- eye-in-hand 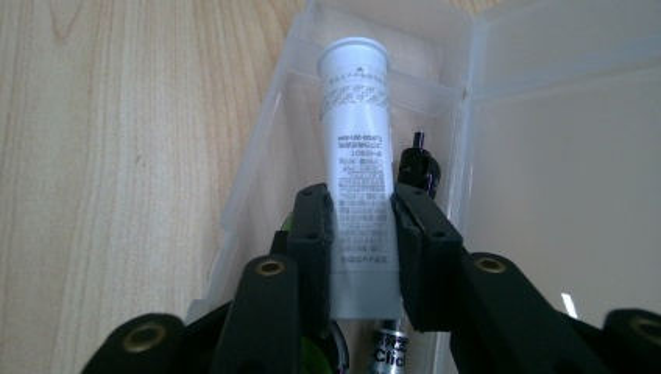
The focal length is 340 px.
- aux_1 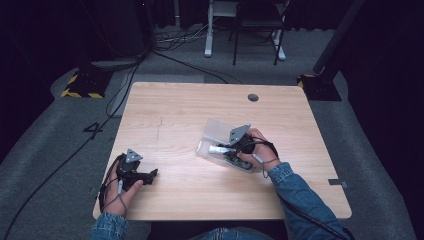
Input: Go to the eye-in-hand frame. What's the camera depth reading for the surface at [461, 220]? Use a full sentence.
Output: The surface at [461, 220] has a depth from the camera of 13.7 centimeters.
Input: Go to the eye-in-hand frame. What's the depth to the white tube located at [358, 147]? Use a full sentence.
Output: Relative to the camera, the white tube located at [358, 147] sits at a depth of 8.3 centimeters.
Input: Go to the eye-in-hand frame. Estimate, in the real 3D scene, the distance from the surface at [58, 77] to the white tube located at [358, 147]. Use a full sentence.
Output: The surface at [58, 77] and the white tube located at [358, 147] sit about 12.0 centimeters from each other.
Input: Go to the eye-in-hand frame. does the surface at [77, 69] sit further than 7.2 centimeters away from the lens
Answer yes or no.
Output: Yes
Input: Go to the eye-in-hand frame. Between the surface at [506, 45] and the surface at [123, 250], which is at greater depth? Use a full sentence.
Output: Between the surface at [506, 45] and the surface at [123, 250], the more distant from the lens is the surface at [506, 45].
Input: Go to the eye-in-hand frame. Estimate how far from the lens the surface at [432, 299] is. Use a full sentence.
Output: The surface at [432, 299] sits 6.9 centimeters from the camera.
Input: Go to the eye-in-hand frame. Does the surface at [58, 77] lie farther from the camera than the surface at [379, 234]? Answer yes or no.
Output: Yes
